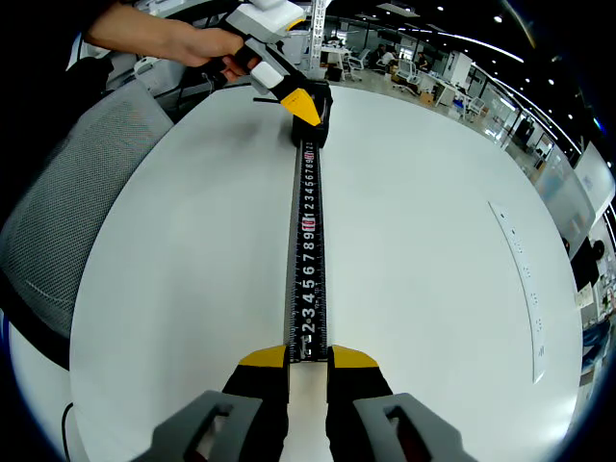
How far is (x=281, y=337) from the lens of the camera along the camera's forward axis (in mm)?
131

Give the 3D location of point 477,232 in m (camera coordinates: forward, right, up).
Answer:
(0.189, 0.209, 0.017)

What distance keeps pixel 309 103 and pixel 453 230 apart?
0.212 metres

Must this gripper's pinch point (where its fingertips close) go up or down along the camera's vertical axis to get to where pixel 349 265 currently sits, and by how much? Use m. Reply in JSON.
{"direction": "up", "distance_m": 0.046}

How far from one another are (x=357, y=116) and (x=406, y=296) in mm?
302

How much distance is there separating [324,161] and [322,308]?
168mm

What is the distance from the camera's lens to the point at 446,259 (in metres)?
0.168

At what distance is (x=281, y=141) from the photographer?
0.241 meters

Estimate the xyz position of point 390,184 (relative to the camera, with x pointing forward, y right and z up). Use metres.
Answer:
(0.211, 0.091, 0.070)

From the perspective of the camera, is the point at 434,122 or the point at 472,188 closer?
the point at 472,188

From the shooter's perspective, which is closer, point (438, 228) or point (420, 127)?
point (438, 228)

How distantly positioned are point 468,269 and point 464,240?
0.124 feet

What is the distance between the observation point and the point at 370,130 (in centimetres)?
27.1

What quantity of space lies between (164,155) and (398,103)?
1.645 ft

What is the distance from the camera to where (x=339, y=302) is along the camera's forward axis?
145mm

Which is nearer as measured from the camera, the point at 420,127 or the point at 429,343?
the point at 429,343

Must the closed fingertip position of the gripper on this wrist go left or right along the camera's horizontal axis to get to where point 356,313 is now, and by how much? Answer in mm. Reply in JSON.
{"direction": "right", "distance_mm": 31}

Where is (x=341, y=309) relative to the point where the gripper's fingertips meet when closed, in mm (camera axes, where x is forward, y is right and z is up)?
(18, 19, 15)

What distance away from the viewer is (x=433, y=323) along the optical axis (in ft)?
0.454

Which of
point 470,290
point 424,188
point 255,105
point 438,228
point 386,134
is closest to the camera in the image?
point 470,290

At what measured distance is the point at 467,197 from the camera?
218 mm

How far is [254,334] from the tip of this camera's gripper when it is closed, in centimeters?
4.3

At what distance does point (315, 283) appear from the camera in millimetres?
135

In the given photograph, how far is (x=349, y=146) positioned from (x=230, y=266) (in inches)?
8.15

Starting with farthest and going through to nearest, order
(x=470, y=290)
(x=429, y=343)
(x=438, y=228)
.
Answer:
(x=438, y=228) → (x=470, y=290) → (x=429, y=343)

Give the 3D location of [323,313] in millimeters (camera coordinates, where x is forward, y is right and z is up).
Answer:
(123, 9, -43)

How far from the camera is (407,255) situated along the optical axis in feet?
0.551
